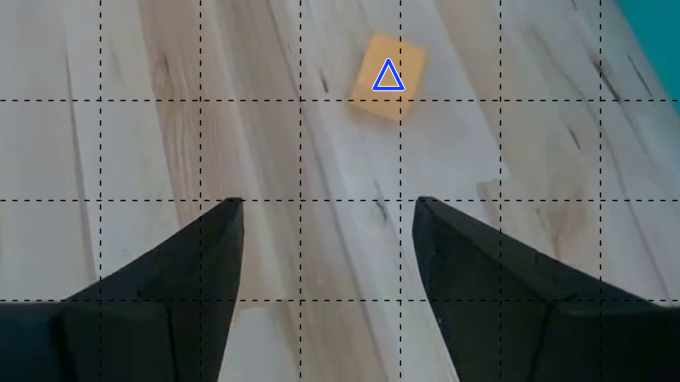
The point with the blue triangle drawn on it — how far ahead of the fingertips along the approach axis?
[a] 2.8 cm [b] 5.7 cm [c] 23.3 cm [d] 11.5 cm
d
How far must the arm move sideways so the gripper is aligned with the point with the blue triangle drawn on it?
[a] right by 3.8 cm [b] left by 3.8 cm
a
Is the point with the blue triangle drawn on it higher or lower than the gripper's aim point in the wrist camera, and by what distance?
up by 1.3 cm
